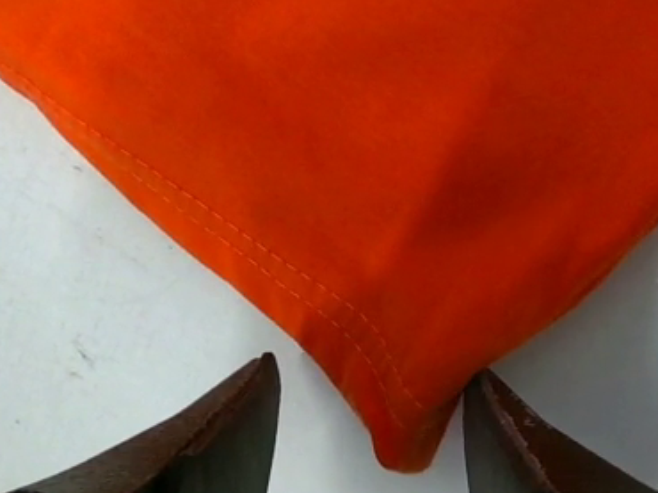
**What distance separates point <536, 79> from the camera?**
12.7 centimeters.

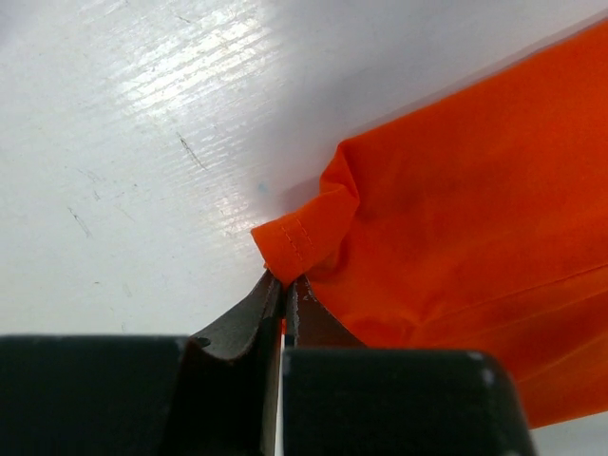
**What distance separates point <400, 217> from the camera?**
16.3 centimeters.

